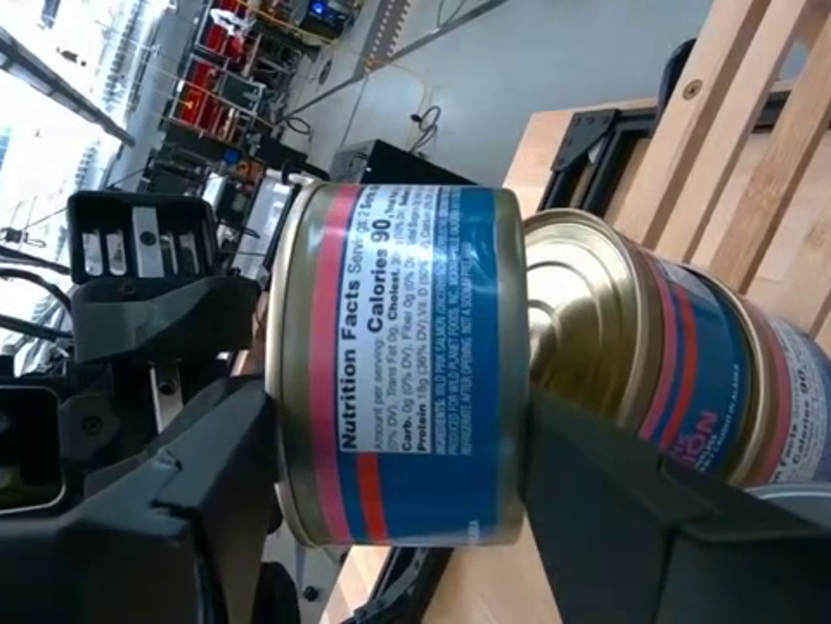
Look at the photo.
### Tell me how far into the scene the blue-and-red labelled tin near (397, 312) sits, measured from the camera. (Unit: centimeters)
Roughly 9.5 cm

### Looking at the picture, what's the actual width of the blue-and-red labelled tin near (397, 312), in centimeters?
Roughly 4.3 cm

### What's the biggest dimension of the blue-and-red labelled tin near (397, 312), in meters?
Roughly 0.066 m

